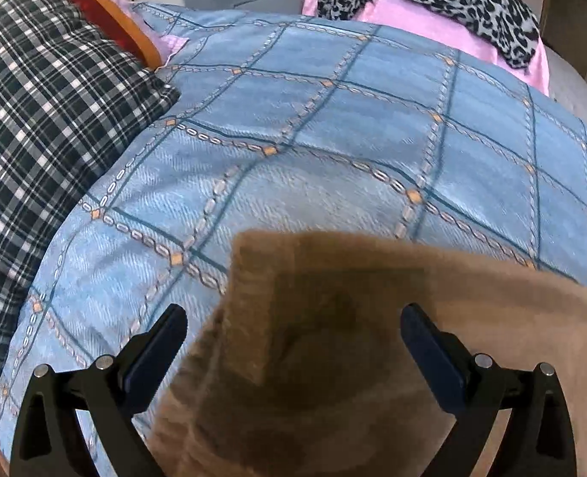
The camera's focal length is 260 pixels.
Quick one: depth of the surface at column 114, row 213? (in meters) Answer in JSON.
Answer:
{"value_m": 0.201}
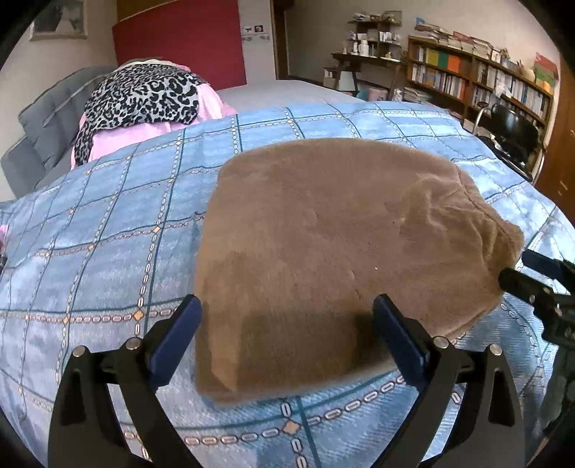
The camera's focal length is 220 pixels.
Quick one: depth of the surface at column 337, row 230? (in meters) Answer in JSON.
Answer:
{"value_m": 0.154}
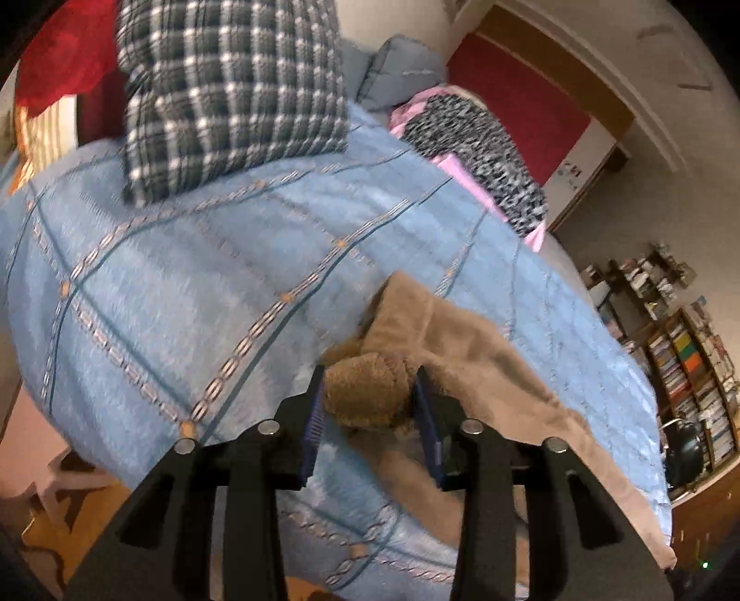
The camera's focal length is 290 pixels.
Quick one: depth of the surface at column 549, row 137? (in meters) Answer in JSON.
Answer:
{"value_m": 2.499}
